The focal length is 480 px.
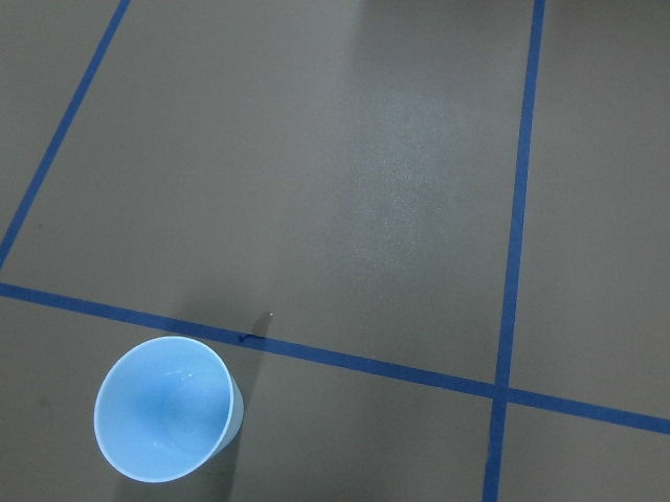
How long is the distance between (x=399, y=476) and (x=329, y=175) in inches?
9.14

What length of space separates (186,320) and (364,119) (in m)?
0.222

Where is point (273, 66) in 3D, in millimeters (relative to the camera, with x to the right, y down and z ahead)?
(-56, -167, 440)

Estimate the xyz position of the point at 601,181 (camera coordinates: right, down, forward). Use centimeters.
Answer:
(21.7, -5.5, 39.2)

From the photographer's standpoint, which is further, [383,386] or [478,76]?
[478,76]

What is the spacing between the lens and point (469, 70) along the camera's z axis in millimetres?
433

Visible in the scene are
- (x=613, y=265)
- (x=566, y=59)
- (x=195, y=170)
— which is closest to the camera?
(x=613, y=265)

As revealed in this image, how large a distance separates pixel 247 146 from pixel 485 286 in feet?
0.739

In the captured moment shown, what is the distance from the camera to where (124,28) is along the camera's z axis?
46.0 centimetres

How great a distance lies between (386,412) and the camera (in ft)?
1.102

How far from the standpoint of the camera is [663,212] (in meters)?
0.382

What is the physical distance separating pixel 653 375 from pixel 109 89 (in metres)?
0.498

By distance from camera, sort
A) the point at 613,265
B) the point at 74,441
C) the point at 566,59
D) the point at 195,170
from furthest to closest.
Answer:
1. the point at 566,59
2. the point at 195,170
3. the point at 613,265
4. the point at 74,441

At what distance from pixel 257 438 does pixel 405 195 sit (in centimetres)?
21.6

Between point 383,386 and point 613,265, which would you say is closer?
point 383,386

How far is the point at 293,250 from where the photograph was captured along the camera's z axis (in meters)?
0.378

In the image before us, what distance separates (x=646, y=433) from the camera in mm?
328

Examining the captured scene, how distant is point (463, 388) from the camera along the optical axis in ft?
1.117

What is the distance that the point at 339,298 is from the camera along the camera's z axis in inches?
14.34

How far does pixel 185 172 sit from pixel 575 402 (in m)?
0.346

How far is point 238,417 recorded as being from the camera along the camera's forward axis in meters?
0.311

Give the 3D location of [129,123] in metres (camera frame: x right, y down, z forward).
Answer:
(-0.180, -0.110, 0.423)

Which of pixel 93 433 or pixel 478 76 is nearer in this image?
pixel 93 433
